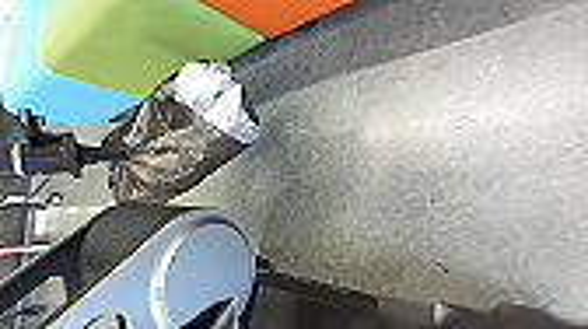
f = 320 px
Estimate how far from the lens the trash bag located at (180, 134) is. The depth is 63.0cm.
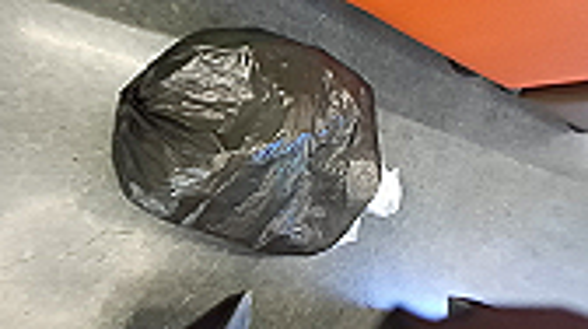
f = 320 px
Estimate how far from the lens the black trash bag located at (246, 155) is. The depth is 33.9cm.
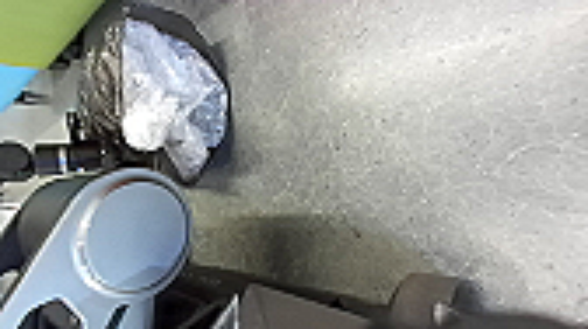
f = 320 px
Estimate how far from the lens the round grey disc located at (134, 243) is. The depth is 31.6cm.
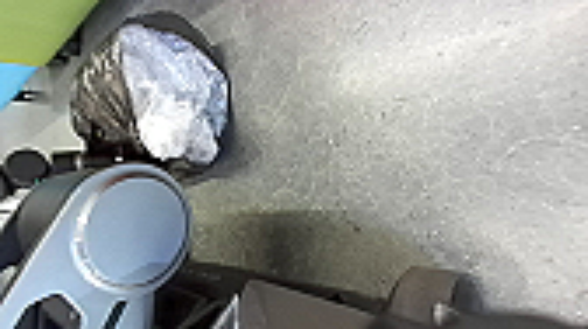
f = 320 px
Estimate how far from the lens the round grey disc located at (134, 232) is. The depth is 30.5cm.
